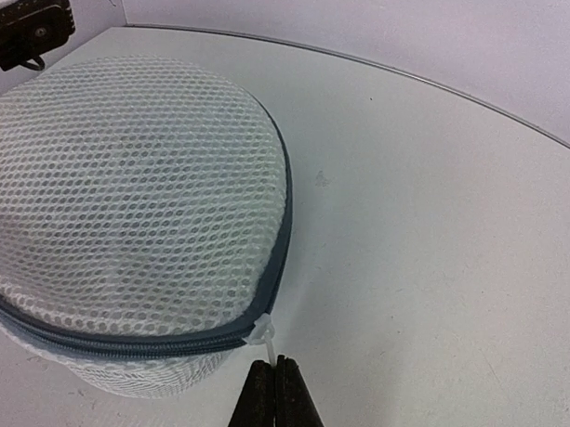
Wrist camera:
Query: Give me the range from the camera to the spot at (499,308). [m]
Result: 0.235m
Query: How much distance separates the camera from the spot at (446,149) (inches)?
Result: 13.8in
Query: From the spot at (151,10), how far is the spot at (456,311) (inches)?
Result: 31.6in
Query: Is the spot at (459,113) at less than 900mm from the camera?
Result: yes
